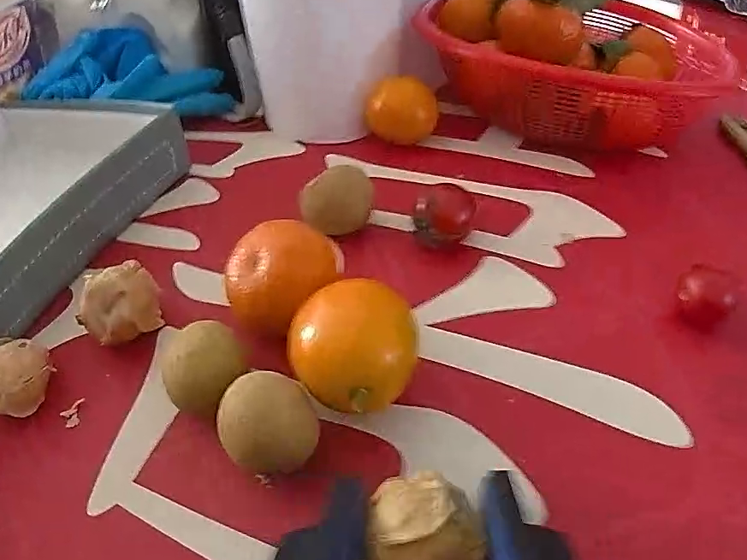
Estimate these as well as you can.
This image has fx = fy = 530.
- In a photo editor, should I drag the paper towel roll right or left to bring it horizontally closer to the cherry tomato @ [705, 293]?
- right
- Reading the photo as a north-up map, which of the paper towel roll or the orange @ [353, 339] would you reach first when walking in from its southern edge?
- the orange
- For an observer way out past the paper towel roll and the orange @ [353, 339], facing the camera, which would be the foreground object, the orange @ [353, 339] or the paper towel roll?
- the paper towel roll
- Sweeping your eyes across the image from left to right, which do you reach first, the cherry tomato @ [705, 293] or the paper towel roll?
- the paper towel roll
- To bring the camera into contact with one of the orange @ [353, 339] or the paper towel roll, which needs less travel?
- the orange
